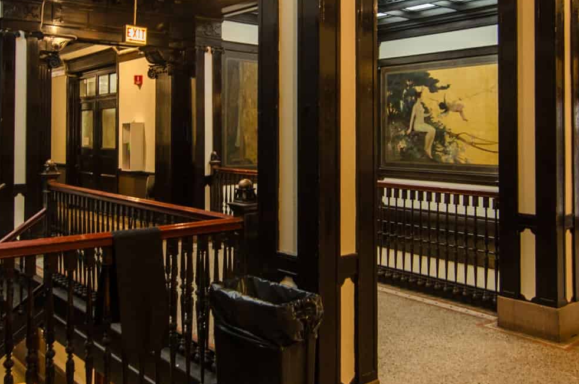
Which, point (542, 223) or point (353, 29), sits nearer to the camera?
point (353, 29)

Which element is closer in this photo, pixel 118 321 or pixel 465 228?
pixel 118 321

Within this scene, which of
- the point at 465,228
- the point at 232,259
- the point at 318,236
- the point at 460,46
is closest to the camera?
the point at 318,236

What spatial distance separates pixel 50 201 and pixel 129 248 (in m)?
3.77

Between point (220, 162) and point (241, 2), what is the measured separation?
7.63 feet

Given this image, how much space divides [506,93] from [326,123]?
229 centimetres

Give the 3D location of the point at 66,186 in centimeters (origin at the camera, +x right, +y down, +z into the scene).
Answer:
(-237, -5, 573)

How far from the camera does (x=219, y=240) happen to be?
127 inches

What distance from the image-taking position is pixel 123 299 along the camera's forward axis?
2.72 metres

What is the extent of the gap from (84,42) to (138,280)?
502cm

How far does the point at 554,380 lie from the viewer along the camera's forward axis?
3.76 meters

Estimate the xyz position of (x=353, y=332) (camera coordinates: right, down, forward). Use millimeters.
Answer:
(291, 675, 2938)

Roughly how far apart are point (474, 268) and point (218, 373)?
3.04 metres

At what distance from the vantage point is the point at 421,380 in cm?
366

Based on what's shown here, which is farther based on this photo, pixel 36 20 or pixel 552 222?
pixel 36 20

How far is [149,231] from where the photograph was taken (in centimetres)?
276

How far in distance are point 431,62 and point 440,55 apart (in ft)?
0.60

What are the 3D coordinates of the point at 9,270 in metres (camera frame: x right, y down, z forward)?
(-1.23, 0.35, 2.38)

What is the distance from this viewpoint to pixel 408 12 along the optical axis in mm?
8565

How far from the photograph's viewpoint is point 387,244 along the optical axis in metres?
6.16

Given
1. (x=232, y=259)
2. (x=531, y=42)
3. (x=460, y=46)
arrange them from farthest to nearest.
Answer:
1. (x=460, y=46)
2. (x=531, y=42)
3. (x=232, y=259)

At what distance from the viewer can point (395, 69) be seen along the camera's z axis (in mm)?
9590

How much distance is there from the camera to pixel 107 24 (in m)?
6.77
